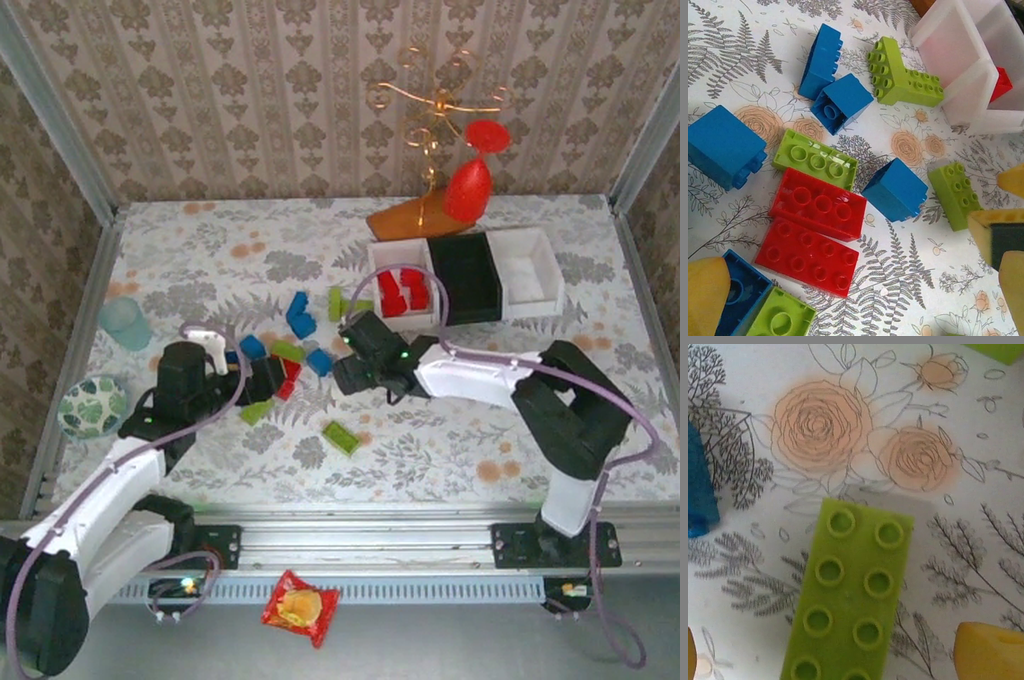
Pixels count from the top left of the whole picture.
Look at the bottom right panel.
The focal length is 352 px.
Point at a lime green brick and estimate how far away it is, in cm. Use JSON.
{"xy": [850, 603], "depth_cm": 11.3}
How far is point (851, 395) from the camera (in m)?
0.145
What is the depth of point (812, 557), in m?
0.117
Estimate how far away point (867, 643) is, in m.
0.111
